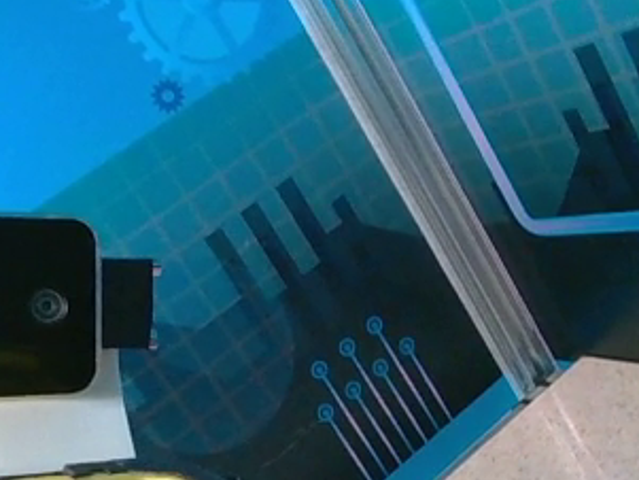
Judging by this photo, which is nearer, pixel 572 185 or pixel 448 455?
pixel 572 185

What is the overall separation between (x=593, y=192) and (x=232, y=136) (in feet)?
1.032

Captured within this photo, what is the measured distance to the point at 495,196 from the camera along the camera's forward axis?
0.815m

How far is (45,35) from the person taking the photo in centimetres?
70.4

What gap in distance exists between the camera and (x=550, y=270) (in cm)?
81.4

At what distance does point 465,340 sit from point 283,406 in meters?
0.215

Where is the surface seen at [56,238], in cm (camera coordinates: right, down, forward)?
(-6.1, 0.0, 18.7)

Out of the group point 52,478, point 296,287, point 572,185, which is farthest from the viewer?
point 296,287

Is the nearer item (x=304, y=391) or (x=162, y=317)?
(x=162, y=317)

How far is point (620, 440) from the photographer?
697 mm

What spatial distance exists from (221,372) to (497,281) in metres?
0.300

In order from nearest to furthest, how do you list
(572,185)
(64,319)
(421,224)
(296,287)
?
1. (64,319)
2. (572,185)
3. (296,287)
4. (421,224)

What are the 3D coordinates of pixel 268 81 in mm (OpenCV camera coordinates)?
(-50, -147, 796)

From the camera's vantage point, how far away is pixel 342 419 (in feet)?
2.687

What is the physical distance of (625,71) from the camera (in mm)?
625

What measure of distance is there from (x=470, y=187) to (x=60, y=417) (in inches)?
27.01

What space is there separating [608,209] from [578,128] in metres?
0.074

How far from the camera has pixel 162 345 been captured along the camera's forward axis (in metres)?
0.740

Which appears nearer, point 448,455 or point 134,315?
point 134,315

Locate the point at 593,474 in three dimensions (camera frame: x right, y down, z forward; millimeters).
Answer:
(216, 187, 674)

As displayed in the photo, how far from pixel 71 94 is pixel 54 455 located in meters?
0.574

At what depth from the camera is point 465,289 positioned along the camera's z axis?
0.871 m

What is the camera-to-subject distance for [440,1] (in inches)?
28.71
